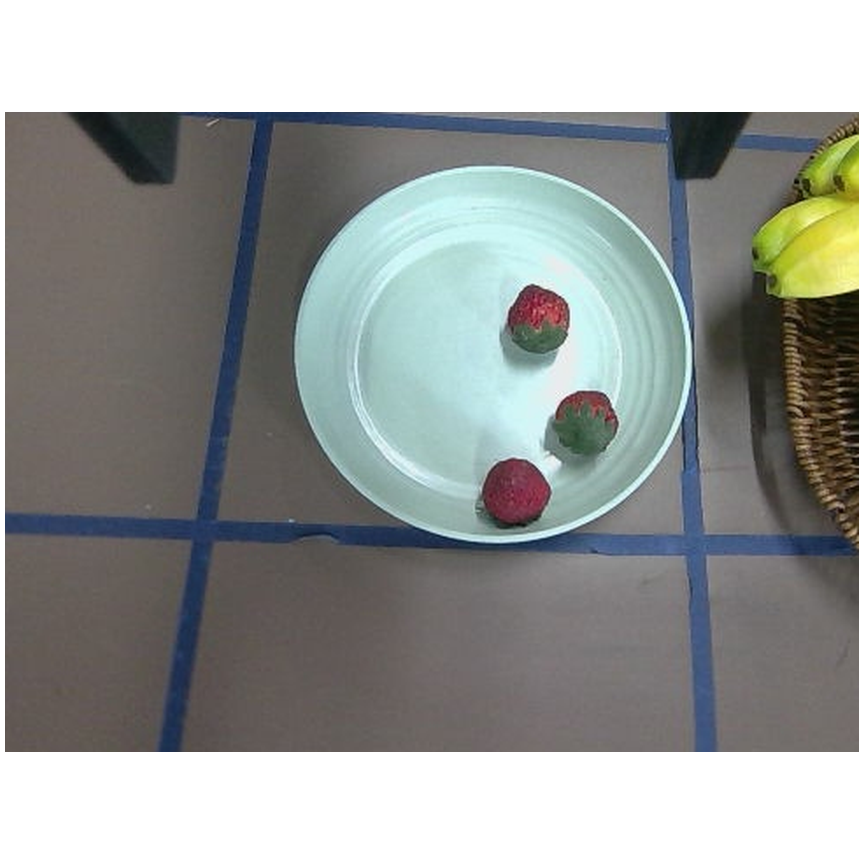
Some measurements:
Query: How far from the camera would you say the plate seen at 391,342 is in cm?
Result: 42.1 cm
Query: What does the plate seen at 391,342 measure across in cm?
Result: 19.5 cm
